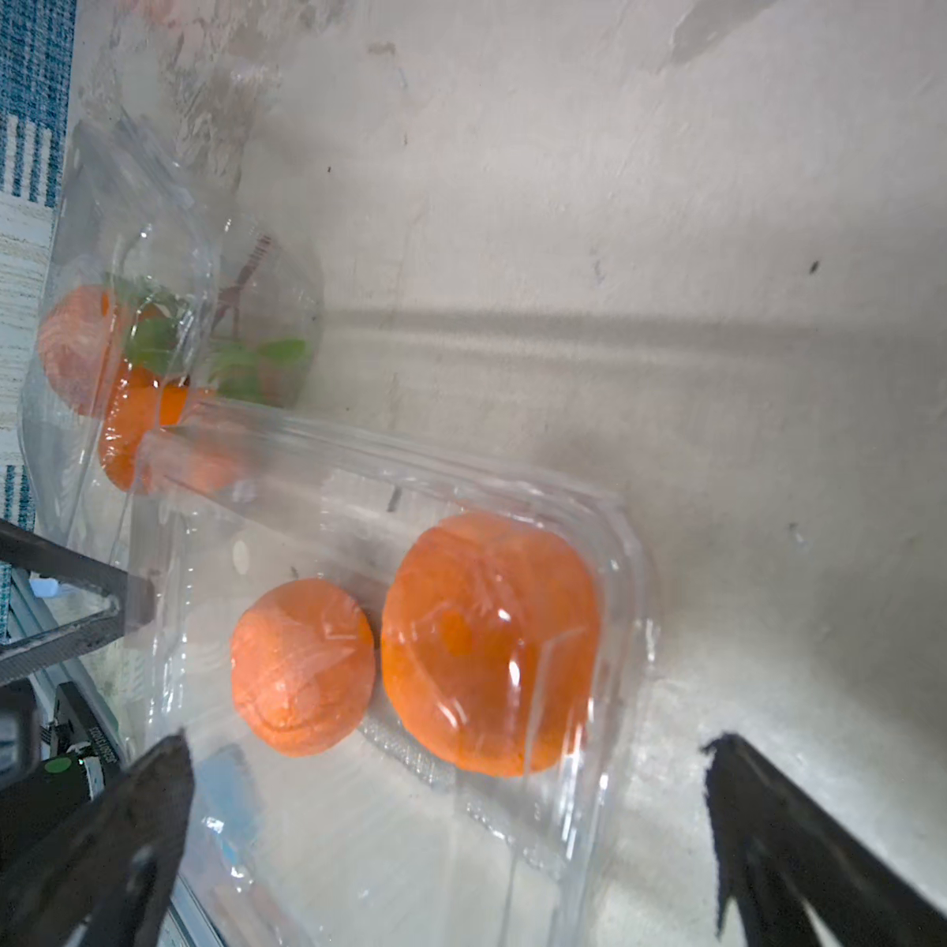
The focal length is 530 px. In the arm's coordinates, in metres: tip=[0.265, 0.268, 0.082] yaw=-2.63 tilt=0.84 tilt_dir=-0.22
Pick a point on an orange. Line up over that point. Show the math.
Orange: at (304, 642)
Where the gripper would land: (551, 715)
Gap right in the picture ≈ -0.100 m
Gap up in the picture ≈ -0.001 m
Picture right, in the arm's axes = (cos(yaw), sin(yaw)) = (cos(-2.63), sin(-2.63)) = (-0.872, -0.490)
Picture up, in the arm's axes = (-sin(yaw), cos(yaw)) = (0.490, -0.872)
Move = gap right · picture right + gap up · picture up = -0.100 · (-0.872, -0.490) + (-0.001) · (0.490, -0.872) = (0.087, 0.050) m
Target = tip + move = (0.265, 0.268) + (0.087, 0.050) = (0.352, 0.318) m
Distance to move = √(0.087² + 0.050²) = 0.100 m
Already lined up (within 0.02 m)? 0.100 ≥ 0.02, so no
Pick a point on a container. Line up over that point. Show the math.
Container: at (361, 843)
Where the gripper would land: (551, 715)
Gap right in the picture ≈ -0.109 m
Gap up in the picture ≈ -0.084 m
Picture right, in the arm's axes = (cos(yaw), sin(yaw)) = (cos(-2.63), sin(-2.63)) = (-0.872, -0.490)
Picture up, in the arm's axes = (-sin(yaw), cos(yaw)) = (0.490, -0.872)
Move = gap right · picture right + gap up · picture up = -0.109 · (-0.872, -0.490) + (-0.084) · (0.490, -0.872) = (0.054, 0.127) m
Target = tip + move = (0.265, 0.268) + (0.054, 0.127) = (0.319, 0.395) m
Distance to move = √(0.054² + 0.127²) = 0.138 m
Already lined up (within 0.02 m)? 0.138 ≥ 0.02, so no
